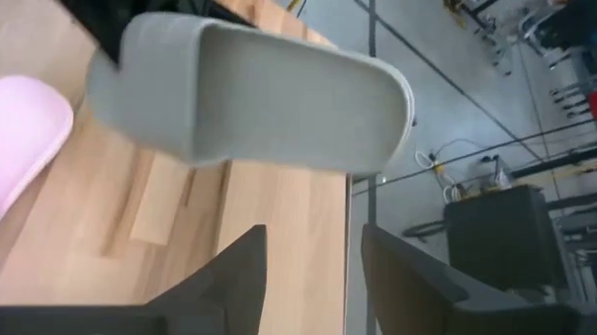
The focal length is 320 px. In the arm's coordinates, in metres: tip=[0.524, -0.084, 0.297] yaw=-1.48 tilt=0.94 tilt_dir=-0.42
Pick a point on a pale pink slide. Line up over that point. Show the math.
Pale pink slide: pixel (24, 114)
Where the gripper would land: (137, 293)
Error right in the image: about -0.140 m
Error up in the image: about 0.154 m
Image right, in the arm's axes = (cos(yaw), sin(yaw)) = (cos(-1.48), sin(-1.48)) = (0.091, -0.996)
Image up, in the arm's axes = (-sin(yaw), cos(yaw)) = (0.996, 0.091)
Move = error right * image right + error up * image up = -0.140 * (0.091, -0.996) + 0.154 * (0.996, 0.091) = (0.141, 0.153) m
Target = tip + move = (0.524, -0.084) + (0.141, 0.153) = (0.665, 0.069) m
Length of the move = sqrt(0.141^2 + 0.153^2) = 0.208 m
Lined up to begin with (within 0.02 m)? 0.208 >= 0.02, so no
